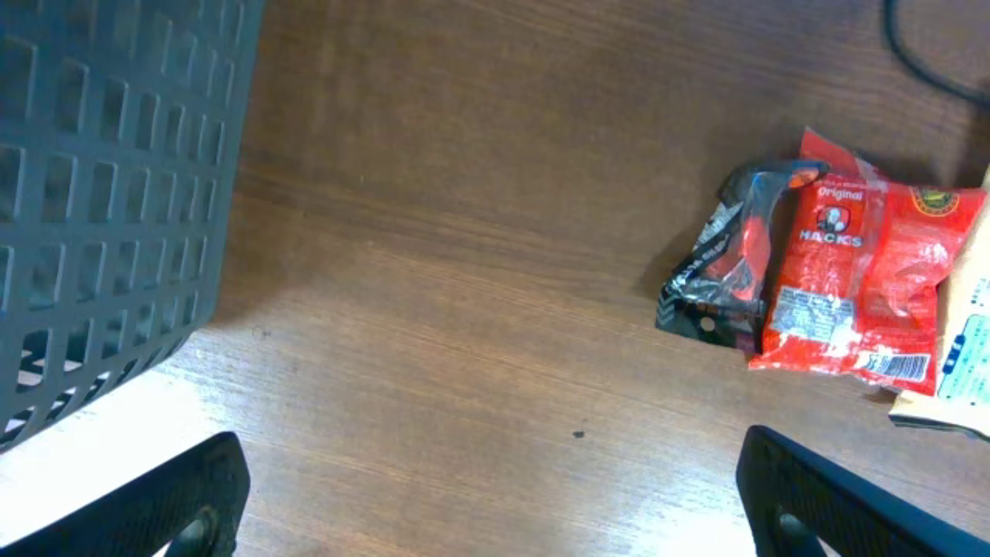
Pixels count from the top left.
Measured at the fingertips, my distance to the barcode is 13.8 inches.
